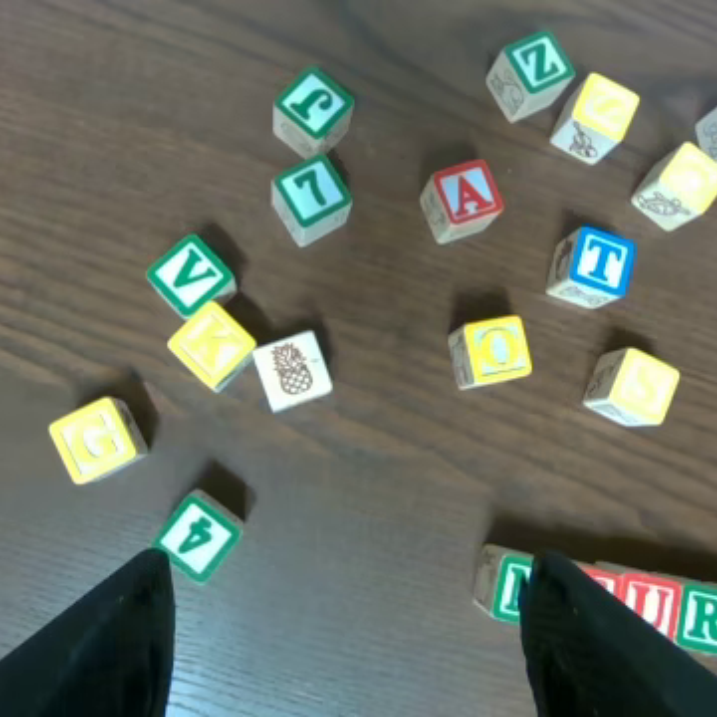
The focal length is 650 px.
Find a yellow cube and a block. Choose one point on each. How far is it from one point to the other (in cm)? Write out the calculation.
Yellow cube: at (212, 345), depth ≈ 29.9 cm
Block: at (96, 437), depth ≈ 28.8 cm
Difference across the image ≈ 6.4 cm
Depth difference = 29.9 − 28.8 = 1.1 cm
Total distance = √(difference across the image² + depth difference²) = √(6.4² + 1.1²) = 6.5 cm
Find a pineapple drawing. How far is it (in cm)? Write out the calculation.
Position in the image: (287, 357)
Edges: (282, 344), (301, 392)
Size in pixels = √((301 − 282)² + (392 − 344)²) = 52 px
Real size ≈ 2.4 cm
Depth = focal length × real size / size in pixels = 650 × 2.4 / 52 = 30.0 cm
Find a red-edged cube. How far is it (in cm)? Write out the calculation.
Position in the image: (461, 200)
Edges: (424, 214), (497, 188)
Size in pixels = √((497 − 424)² + (214 − 188)²) = 77 px
Real size ≈ 3.9 cm
Depth = focal length × real size / size in pixels = 650 × 3.9 / 77 = 32.9 cm
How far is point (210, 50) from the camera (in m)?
0.351
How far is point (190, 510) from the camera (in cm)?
28.8
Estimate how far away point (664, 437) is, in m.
0.348
